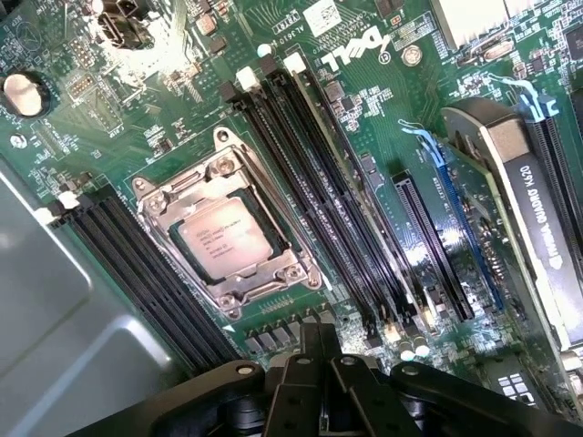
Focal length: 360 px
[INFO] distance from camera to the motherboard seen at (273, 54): 6.2 inches
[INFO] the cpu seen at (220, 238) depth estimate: 7.7 inches
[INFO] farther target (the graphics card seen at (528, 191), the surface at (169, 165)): The surface at (169, 165)
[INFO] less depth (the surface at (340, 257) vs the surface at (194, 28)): The surface at (194, 28)
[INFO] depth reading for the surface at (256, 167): 7.2 inches
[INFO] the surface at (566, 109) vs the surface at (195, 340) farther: The surface at (195, 340)
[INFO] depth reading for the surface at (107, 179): 7.8 inches
